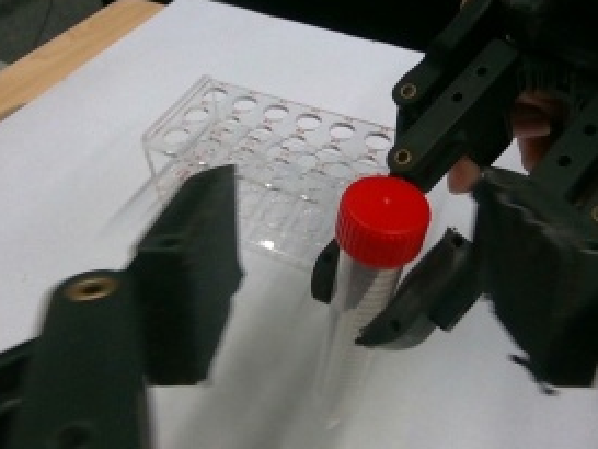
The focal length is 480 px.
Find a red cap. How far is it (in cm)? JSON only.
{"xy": [382, 224], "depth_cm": 10.3}
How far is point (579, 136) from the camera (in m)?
0.123
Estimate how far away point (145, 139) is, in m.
0.300
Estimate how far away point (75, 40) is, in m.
0.548
